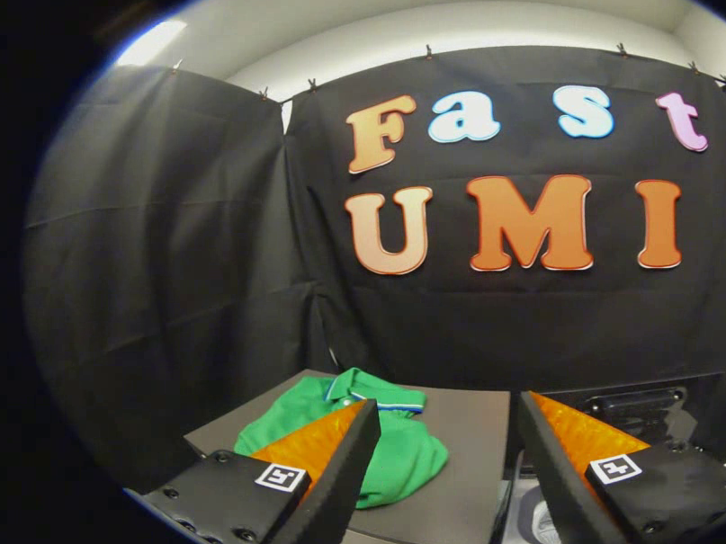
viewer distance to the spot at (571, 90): 62.8 centimetres
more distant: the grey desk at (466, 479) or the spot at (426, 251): The spot at (426, 251)
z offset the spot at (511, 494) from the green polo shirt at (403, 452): 8.9 centimetres
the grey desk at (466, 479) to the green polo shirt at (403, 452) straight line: 7.2 centimetres
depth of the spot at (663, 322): 55.1 centimetres
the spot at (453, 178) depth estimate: 89.2 centimetres
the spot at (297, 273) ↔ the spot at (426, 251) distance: 53.5 centimetres
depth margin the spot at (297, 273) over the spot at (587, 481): 114.3 centimetres
